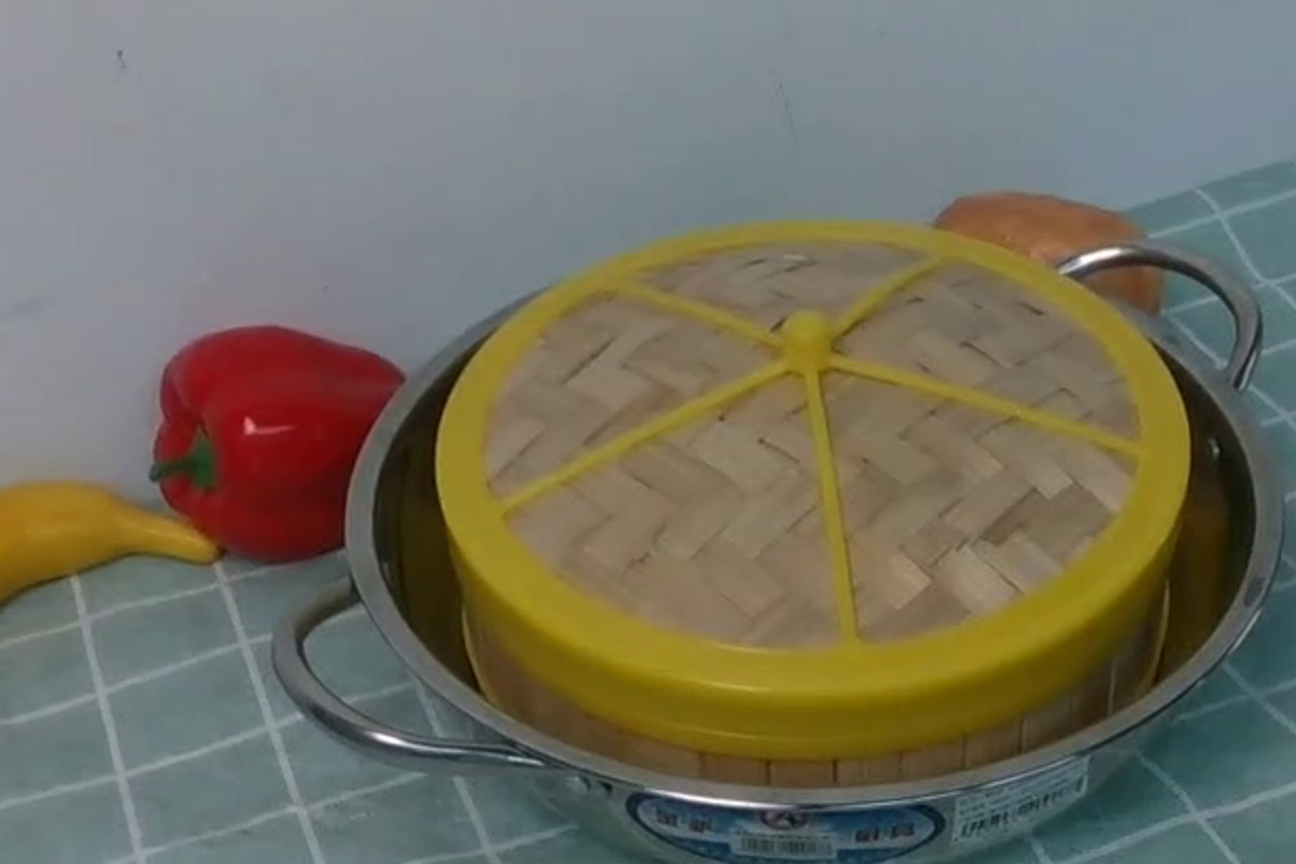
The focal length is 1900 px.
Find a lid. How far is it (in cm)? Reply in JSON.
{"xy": [818, 430], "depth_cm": 53.9}
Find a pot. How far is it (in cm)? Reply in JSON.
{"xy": [742, 831], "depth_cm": 48.3}
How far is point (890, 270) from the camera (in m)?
0.60
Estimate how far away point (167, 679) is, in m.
0.62
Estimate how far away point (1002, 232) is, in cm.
71.2
